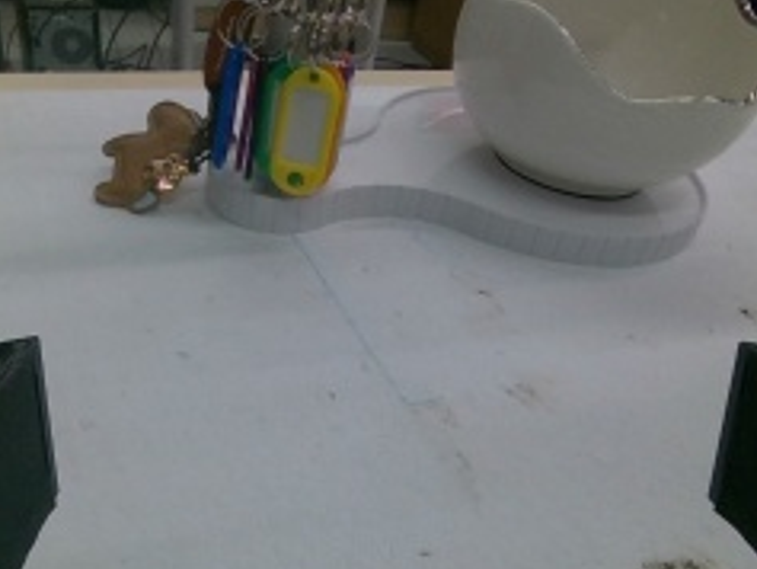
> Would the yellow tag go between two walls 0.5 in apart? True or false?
false
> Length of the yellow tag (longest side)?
approx. 1.9 in
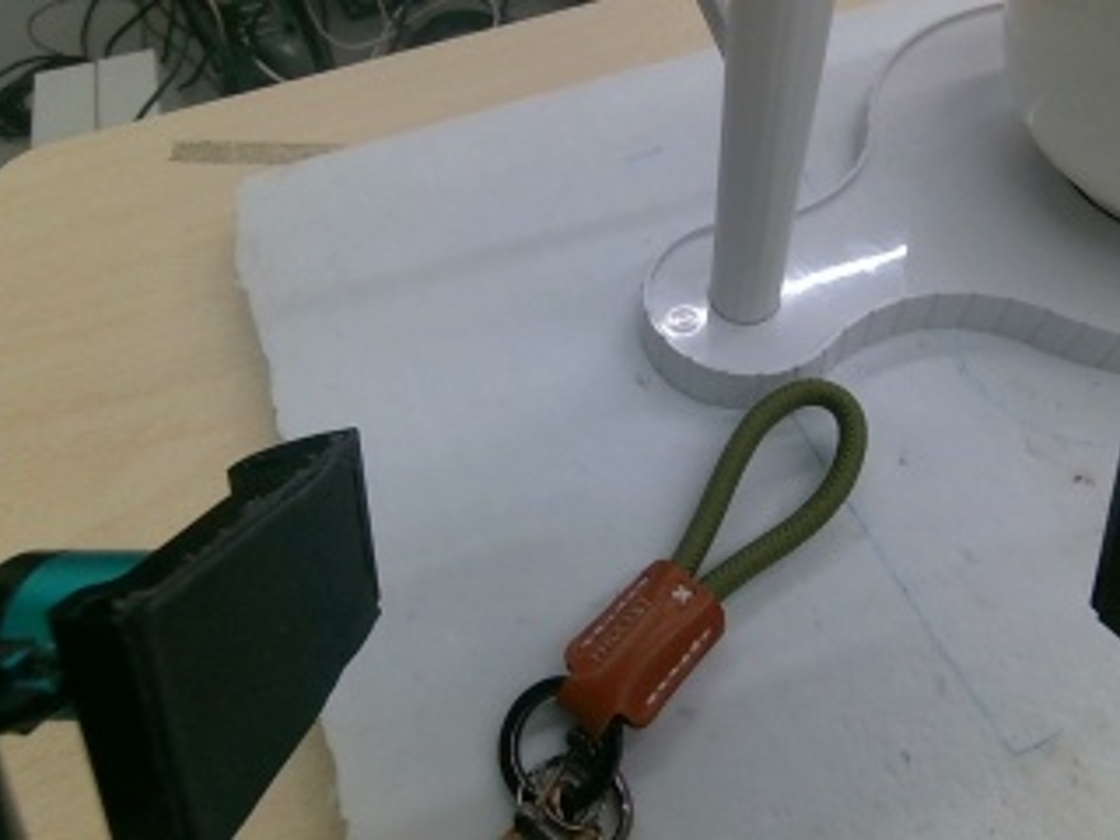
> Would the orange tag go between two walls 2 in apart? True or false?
true
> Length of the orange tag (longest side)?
approx. 1.5 in
